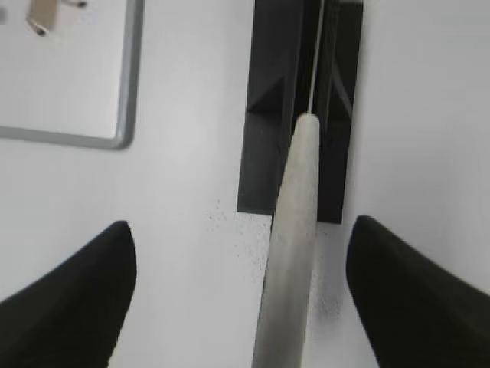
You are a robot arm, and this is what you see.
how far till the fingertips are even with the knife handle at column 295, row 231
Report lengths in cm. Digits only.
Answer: 2.1
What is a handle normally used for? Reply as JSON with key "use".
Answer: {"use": "holding a tool by hand"}
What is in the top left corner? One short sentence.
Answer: It is a flat white object with a grey rim and rounded corner.
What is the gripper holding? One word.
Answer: Nothing
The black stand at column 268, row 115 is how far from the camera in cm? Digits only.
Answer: 28.1
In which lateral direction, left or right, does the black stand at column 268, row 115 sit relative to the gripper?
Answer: right
